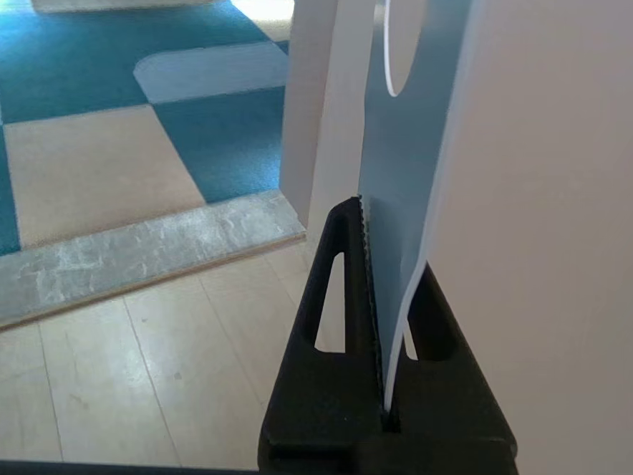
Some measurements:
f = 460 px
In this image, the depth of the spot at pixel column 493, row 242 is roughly 0.46 metres.
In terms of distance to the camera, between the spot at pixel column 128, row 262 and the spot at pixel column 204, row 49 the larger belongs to the spot at pixel column 204, row 49.
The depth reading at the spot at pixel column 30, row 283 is 1.18 metres.
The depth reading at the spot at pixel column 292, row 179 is 1.44 metres.
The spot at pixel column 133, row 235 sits 1.34 metres from the camera.
